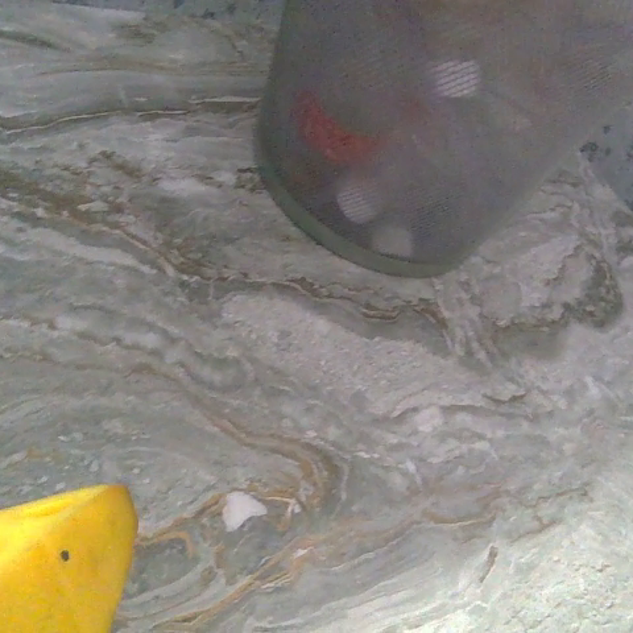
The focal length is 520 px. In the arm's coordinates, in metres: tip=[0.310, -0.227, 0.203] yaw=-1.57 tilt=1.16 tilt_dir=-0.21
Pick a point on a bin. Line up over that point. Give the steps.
Bin: at (427, 132)
Where the gripper would land: below the image
Error right in the image ≈ 0.059 m
Error up in the image ≈ 0.258 m
Image right, in the arm's axes = (cos(yaw), sin(yaw)) = (cos(-1.57), sin(-1.57)) = (0.001, -1.000)
Image up, in the arm's axes = (-sin(yaw), cos(yaw)) = (1.000, 0.001)
Move = error right * image right + error up * image up = 0.059 * (0.001, -1.000) + 0.258 * (1.000, 0.001) = (0.258, -0.059) m
Target = tip + move = (0.310, -0.227) + (0.258, -0.059) = (0.568, -0.286) m
Distance to move = sqrt(0.258^2 + (-0.059)^2) = 0.265 m
Lined up already (within 0.02 m)? 0.265 >= 0.02, so no
